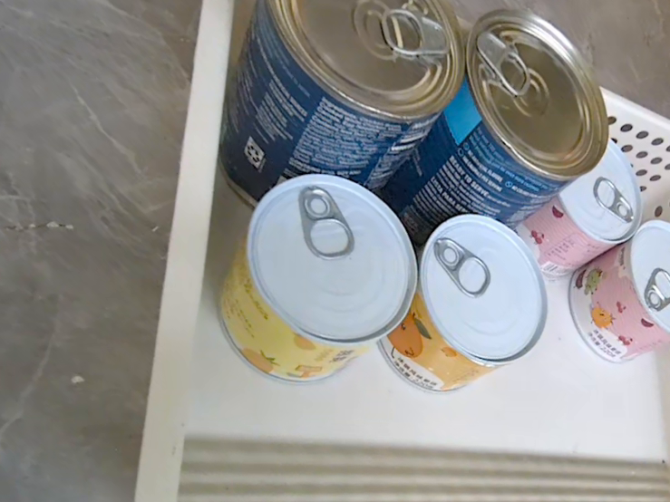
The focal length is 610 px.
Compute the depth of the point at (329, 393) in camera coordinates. Approximately 0.320 m
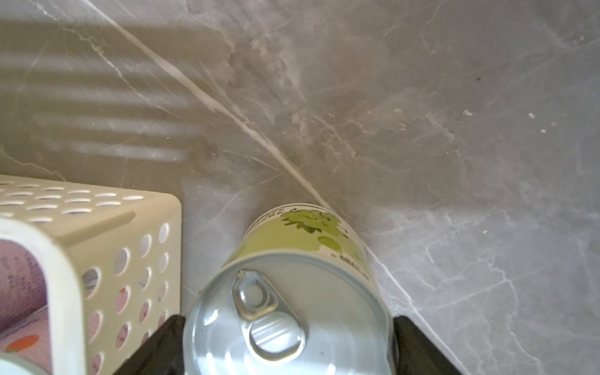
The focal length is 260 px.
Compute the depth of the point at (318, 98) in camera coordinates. Approximately 0.134 m
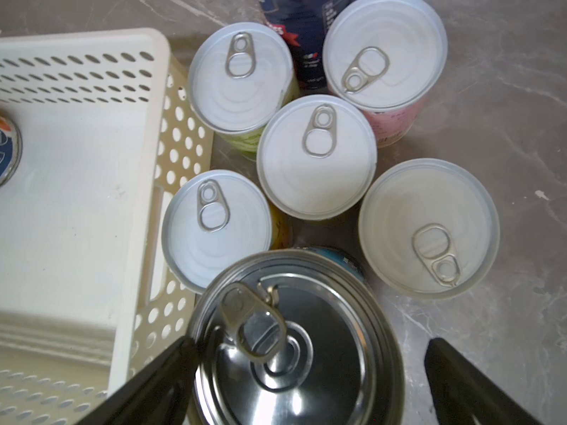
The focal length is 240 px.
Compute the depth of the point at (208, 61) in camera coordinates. Approximately 0.174 m
